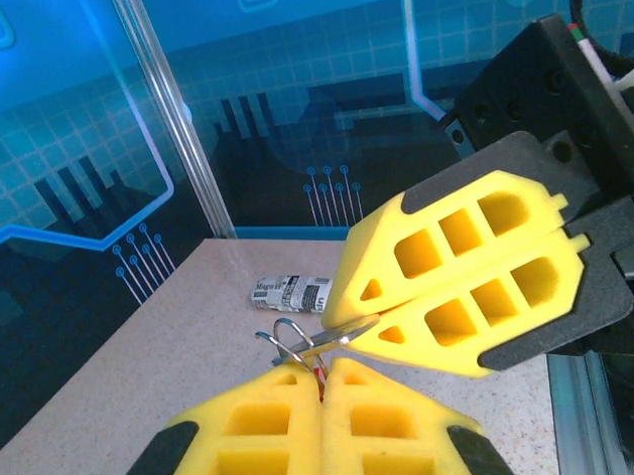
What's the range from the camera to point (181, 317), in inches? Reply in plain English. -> The distance from the camera to point (181, 317) is 28.2 inches.
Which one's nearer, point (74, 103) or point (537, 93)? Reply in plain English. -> The nearer to the camera, of point (74, 103) and point (537, 93), is point (537, 93).
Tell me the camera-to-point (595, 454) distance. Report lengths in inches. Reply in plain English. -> From where the picture was taken, point (595, 454) is about 15.0 inches away.
